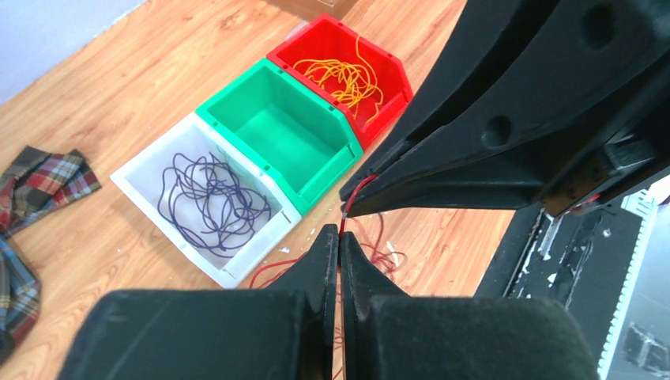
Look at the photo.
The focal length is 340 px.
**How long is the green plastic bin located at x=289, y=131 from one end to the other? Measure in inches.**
Roughly 7.2 inches.

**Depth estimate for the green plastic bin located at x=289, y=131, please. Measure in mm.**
Roughly 501 millimeters.

